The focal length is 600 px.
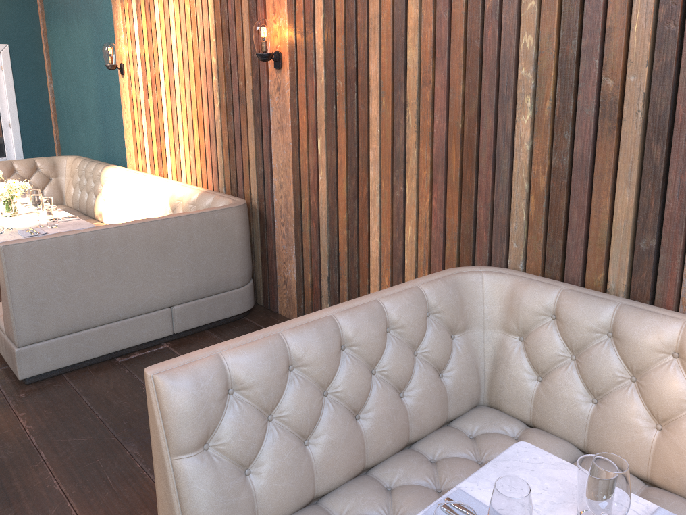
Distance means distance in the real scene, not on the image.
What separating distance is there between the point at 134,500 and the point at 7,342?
156 cm

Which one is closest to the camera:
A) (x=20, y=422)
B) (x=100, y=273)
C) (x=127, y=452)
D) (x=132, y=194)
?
(x=127, y=452)

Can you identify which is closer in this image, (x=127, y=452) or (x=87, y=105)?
(x=127, y=452)

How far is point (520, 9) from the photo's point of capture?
2.55 meters

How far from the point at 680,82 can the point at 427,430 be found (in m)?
1.64

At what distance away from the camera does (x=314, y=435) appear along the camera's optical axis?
7.03ft

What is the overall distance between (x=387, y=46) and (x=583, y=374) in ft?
6.25

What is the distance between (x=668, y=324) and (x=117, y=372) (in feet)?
9.84

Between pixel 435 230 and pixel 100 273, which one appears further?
pixel 100 273

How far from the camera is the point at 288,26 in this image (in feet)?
12.3

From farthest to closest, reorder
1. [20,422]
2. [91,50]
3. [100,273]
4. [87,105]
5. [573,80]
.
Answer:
[87,105] > [91,50] > [100,273] > [20,422] > [573,80]

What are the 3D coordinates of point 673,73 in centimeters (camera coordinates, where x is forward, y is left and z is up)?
(213, -120, 67)

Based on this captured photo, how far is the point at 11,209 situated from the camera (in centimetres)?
432

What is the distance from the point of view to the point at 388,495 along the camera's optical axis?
7.11 ft

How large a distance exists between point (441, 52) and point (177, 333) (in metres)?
2.55

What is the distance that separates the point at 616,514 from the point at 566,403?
3.82ft

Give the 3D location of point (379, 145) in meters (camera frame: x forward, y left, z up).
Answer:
(3.36, -0.21, 0.63)

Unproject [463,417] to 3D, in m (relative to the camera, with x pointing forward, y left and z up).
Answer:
(2.62, -0.52, -0.69)

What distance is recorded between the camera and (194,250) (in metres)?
4.05

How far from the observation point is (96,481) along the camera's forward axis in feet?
8.91

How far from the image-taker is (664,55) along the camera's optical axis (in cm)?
214

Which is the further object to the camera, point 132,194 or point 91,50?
point 91,50

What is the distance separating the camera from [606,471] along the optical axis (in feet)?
4.19
